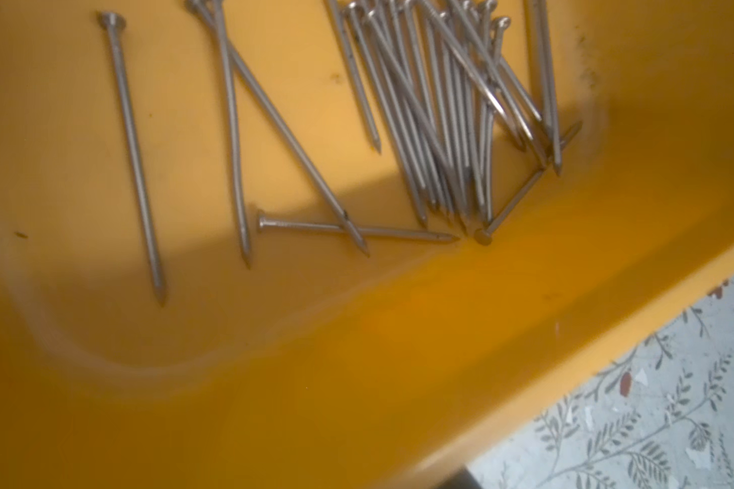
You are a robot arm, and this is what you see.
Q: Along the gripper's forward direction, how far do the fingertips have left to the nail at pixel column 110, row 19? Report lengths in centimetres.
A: 4.7 centimeters
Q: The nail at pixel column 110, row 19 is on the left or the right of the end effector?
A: left
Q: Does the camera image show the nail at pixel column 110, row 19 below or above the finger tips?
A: above
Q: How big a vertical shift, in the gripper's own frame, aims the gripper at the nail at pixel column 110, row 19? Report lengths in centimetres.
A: up 10.2 centimeters
